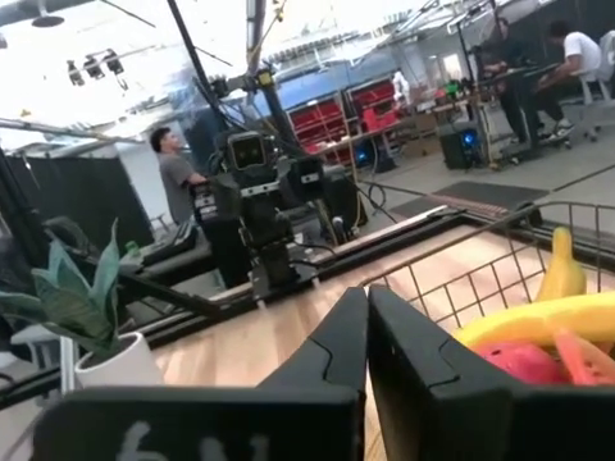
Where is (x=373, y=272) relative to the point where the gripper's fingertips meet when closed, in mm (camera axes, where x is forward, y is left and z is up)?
(687, -114, -61)

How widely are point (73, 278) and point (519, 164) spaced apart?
16.771ft

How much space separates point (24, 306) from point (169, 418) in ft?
2.128

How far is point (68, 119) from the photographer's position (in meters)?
4.498

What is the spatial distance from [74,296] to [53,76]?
4.789 metres

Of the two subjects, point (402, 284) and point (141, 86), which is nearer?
point (402, 284)

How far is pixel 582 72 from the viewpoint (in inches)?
177.77

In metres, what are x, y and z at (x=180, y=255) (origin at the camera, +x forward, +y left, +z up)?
(1.327, 0.404, -0.079)

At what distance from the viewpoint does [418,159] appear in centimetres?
569.6

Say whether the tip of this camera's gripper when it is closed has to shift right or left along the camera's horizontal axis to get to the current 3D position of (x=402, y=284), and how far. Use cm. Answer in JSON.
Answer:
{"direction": "right", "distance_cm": 12.6}

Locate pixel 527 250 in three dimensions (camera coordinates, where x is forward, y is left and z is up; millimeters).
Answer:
(572, -312, -28)

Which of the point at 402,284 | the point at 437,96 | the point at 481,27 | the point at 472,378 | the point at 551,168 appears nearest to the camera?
the point at 472,378

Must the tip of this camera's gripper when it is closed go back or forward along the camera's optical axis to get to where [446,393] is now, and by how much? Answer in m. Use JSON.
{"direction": "back", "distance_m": 0.054}

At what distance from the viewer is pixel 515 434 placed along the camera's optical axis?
0.117ft

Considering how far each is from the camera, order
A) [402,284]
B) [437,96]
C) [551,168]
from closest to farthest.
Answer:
[402,284] → [551,168] → [437,96]

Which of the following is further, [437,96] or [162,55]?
[437,96]

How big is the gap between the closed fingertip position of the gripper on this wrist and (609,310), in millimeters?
263

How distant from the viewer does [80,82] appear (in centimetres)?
445.7

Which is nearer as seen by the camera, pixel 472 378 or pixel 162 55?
pixel 472 378

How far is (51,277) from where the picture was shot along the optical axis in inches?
22.80

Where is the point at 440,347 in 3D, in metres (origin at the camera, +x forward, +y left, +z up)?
(0.069, -0.022, -0.020)

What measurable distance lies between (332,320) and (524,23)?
5.823 m

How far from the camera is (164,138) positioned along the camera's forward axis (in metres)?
4.023

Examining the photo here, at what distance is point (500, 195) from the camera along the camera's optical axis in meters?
3.945

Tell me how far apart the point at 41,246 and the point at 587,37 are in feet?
18.325

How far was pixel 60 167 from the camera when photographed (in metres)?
3.809
